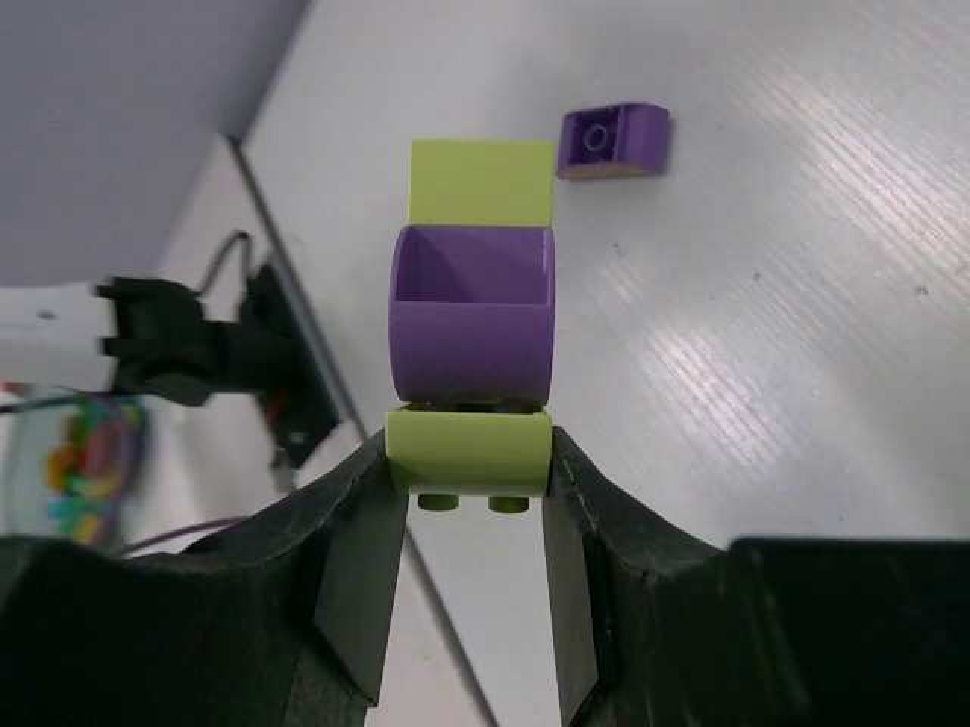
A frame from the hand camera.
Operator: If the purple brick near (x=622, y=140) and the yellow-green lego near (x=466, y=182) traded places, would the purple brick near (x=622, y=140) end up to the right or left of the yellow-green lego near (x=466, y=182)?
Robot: Left.
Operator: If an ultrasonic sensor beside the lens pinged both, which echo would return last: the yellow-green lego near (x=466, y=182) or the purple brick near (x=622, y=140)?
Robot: The purple brick.
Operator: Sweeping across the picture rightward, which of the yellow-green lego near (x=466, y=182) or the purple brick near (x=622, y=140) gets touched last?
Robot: The purple brick.
